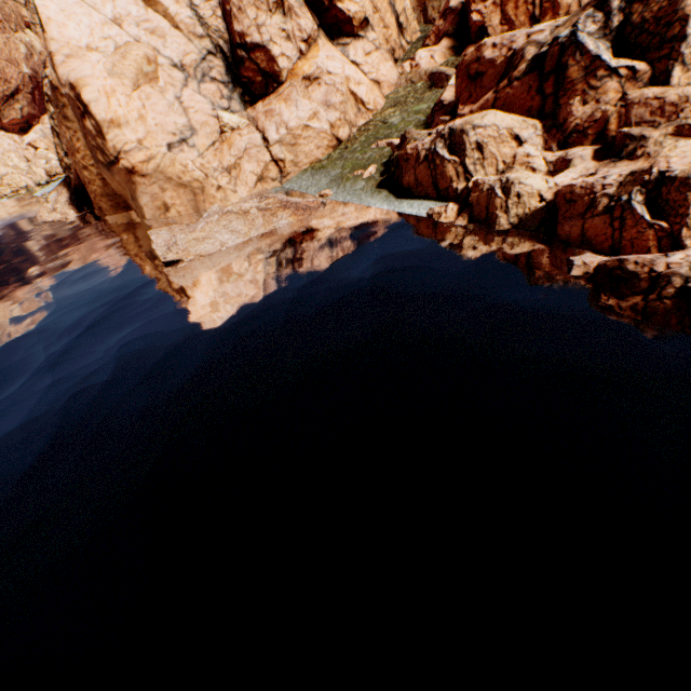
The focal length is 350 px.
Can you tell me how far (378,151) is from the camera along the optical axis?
30.9 metres

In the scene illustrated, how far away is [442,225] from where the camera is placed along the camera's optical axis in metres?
20.6

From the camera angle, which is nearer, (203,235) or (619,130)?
(619,130)

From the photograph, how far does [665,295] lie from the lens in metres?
11.0

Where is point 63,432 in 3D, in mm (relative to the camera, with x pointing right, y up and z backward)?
(-9736, -2997, -11914)

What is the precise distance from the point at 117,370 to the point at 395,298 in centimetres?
1209

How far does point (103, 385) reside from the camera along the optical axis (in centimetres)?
1366

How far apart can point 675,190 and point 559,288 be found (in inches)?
206

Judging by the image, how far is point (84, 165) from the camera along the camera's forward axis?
118 feet

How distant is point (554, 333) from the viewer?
11.7m

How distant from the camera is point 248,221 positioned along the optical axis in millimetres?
24828

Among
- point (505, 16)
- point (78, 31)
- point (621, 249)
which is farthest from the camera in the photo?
point (505, 16)

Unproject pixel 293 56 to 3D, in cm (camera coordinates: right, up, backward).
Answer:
(-587, 3239, -3875)

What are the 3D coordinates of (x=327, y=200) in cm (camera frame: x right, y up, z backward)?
(-150, 1220, -2902)

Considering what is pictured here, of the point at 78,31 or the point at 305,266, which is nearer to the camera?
the point at 305,266

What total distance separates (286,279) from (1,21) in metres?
117

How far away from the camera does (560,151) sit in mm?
19391

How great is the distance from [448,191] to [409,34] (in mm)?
41568

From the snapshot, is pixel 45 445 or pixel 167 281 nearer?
pixel 45 445

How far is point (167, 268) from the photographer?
22.9 meters

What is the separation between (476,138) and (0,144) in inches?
3958

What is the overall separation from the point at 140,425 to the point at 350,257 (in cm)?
1297

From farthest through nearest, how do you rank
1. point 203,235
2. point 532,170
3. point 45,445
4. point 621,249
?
point 203,235, point 532,170, point 621,249, point 45,445
